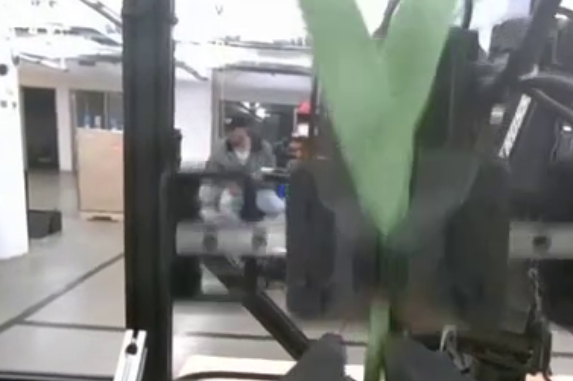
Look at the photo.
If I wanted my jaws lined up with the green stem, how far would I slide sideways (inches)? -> 0.2 to the right
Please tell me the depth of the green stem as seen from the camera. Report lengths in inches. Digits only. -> 4.7
